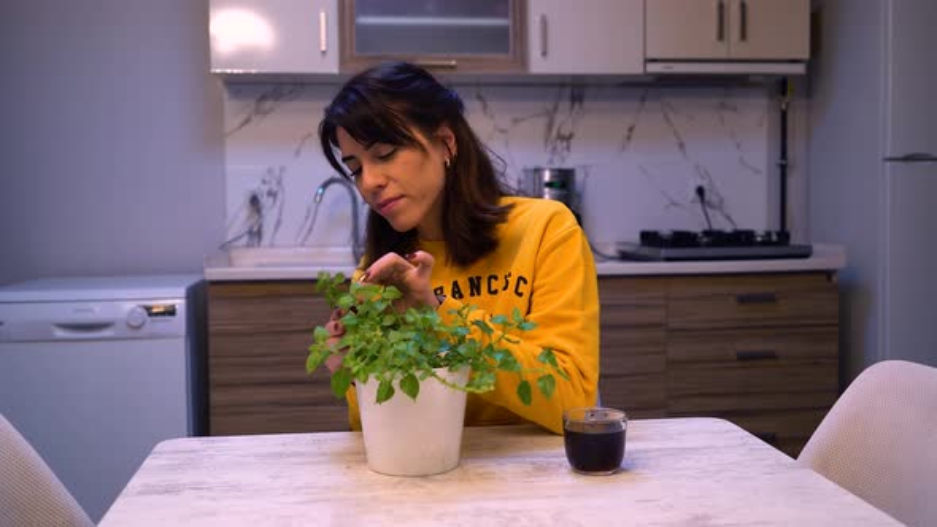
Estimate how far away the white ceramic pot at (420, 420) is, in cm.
102.0
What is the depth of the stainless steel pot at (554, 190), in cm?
328.0
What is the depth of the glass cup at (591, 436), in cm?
102.6
